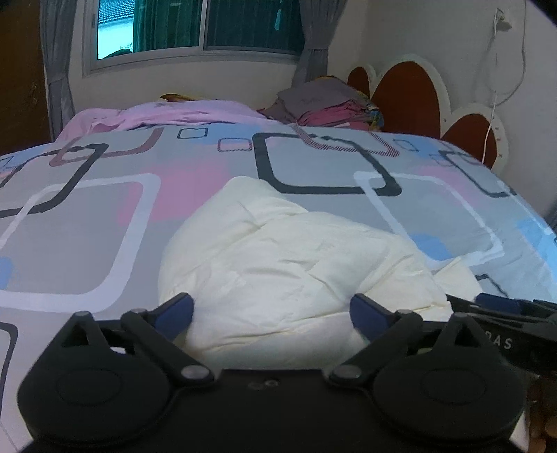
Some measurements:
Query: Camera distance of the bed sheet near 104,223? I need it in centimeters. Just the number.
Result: 26.0
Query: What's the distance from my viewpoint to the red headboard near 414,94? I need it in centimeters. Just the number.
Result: 114.7
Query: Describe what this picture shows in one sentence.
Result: A black gripper is at a crumpled off-white piece of fabric on a bed with a patterned sheet, with more cloth piled behind it and a curtained window in the background.
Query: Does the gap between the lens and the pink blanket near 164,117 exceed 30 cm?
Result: yes
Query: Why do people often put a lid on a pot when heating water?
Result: To boil it faster
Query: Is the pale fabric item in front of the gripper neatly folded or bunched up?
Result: Bunched up
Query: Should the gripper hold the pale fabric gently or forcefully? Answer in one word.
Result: Gently
